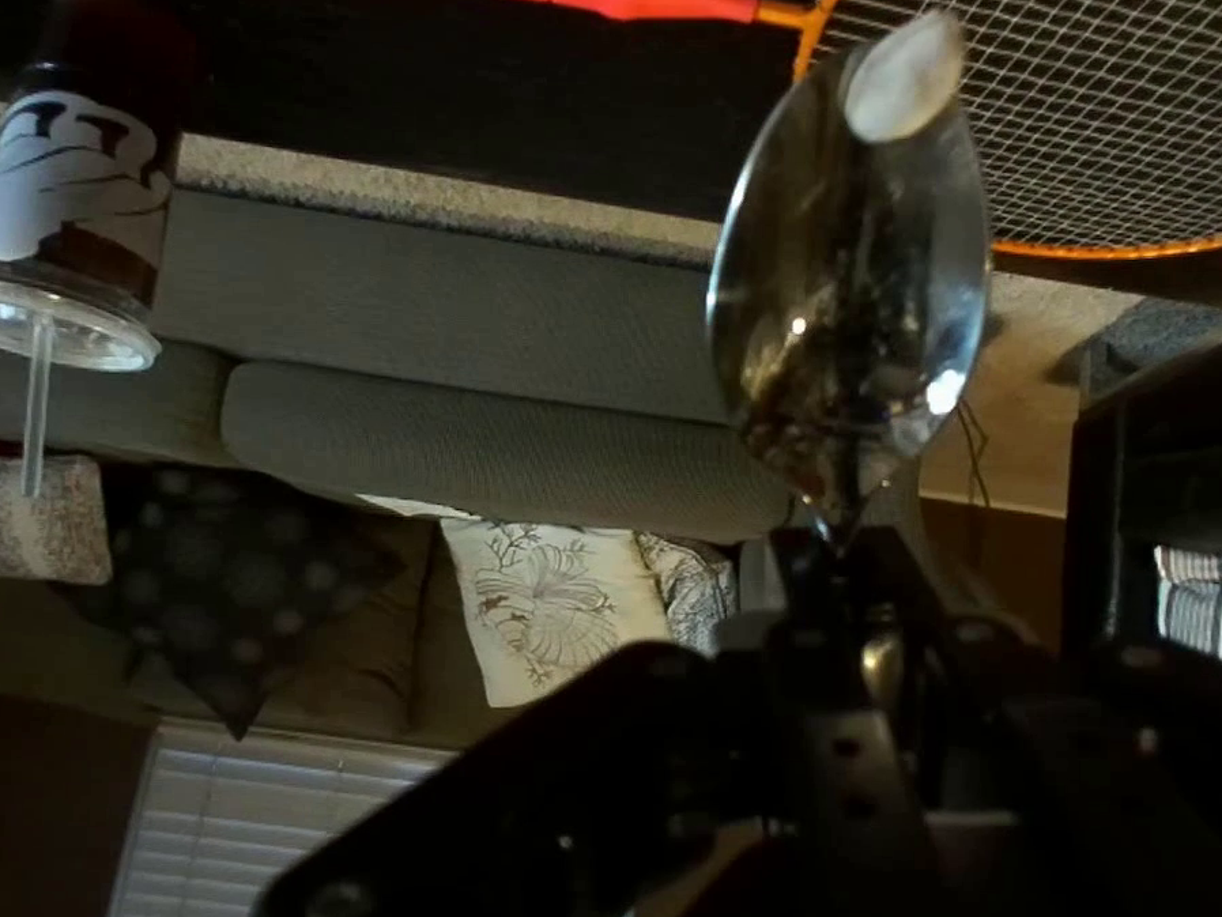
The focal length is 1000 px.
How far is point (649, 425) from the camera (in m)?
1.420
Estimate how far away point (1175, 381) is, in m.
1.275
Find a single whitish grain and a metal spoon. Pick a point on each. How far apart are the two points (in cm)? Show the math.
Single whitish grain: pixel (906, 79), depth ≈ 13.9 cm
Metal spoon: pixel (857, 276), depth ≈ 15.0 cm
Difference across the image ≈ 2.6 cm
Depth difference = 15.0 - 13.9 = 1.1 cm
Straight-line distance = sqrt(difference across the image^2 + depth difference^2) = sqrt(2.6^2 + 1.1^2) = 2.8 cm
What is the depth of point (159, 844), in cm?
221.0
